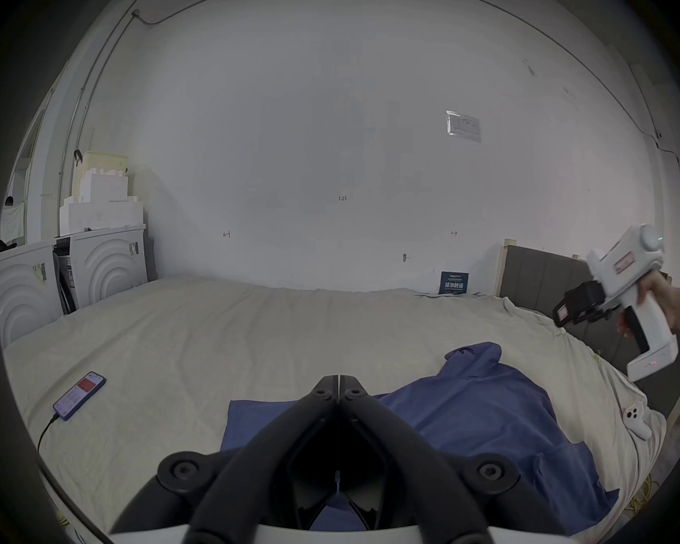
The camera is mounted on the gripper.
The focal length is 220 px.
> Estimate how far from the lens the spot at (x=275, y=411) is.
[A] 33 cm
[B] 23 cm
[A]
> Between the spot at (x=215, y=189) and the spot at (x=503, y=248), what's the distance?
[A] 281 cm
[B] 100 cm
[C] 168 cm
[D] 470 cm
[C]
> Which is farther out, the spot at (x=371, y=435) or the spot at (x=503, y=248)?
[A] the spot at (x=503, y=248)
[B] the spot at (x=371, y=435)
[A]
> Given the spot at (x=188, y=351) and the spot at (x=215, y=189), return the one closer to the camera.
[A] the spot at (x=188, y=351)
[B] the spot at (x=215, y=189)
[A]
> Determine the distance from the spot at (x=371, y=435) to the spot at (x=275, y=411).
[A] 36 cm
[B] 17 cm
[A]
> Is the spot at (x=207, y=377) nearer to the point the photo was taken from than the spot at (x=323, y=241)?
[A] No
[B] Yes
[B]
